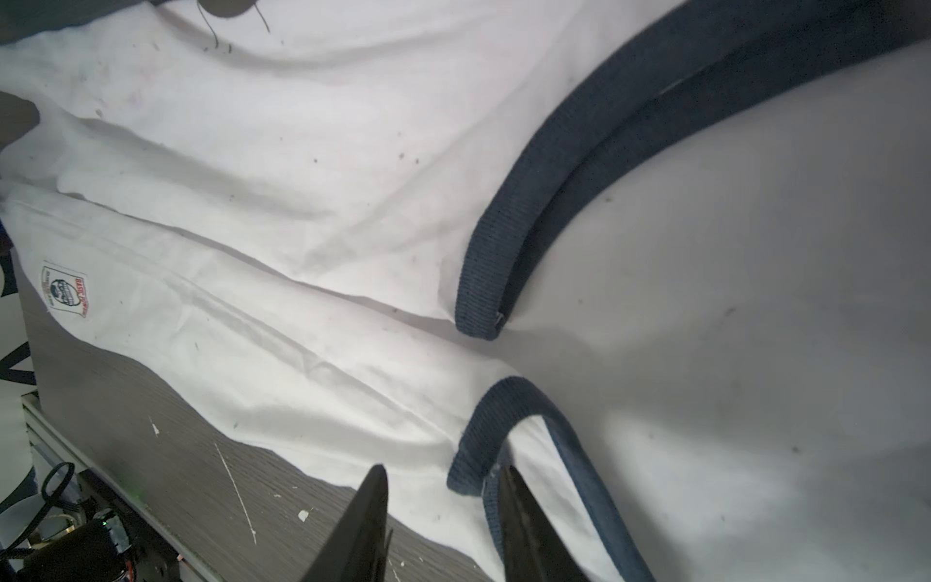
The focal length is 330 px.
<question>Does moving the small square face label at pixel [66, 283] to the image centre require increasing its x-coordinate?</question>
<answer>yes</answer>
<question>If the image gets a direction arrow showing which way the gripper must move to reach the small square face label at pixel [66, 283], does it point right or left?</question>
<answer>left</answer>
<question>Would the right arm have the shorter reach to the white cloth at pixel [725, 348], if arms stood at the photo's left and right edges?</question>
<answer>yes</answer>
